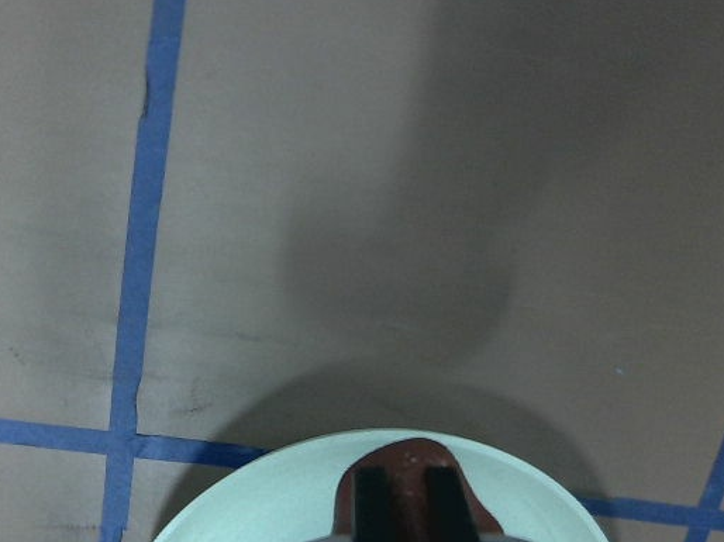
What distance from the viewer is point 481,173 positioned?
0.231m

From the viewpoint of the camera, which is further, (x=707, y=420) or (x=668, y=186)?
(x=707, y=420)

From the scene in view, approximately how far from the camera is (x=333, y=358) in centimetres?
24.5

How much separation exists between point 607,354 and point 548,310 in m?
0.031

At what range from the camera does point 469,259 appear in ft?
0.784

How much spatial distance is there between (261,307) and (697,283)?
165mm

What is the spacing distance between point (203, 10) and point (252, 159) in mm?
50

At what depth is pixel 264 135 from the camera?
222mm

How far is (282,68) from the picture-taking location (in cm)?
21.7

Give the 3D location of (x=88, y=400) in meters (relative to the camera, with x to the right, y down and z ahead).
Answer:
(-0.102, 0.048, 0.242)

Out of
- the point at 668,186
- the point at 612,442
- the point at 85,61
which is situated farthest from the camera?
the point at 612,442

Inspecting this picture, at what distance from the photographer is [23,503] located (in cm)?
25.1

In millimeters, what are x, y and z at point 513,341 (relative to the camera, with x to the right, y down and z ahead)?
(58, 27, 249)

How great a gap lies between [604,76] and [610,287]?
0.252ft

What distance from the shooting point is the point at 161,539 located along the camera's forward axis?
0.228m

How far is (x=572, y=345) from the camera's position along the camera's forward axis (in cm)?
25.1

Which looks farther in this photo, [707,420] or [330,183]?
[707,420]

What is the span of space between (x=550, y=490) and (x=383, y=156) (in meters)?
0.135

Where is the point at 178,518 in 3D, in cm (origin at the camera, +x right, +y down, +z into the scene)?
(-6.4, 8.6, 22.6)

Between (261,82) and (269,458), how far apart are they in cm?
12.8

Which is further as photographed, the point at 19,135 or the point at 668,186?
the point at 668,186

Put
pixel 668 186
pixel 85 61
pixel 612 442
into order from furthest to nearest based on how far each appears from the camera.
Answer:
pixel 612 442 → pixel 668 186 → pixel 85 61

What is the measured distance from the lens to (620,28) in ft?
0.726
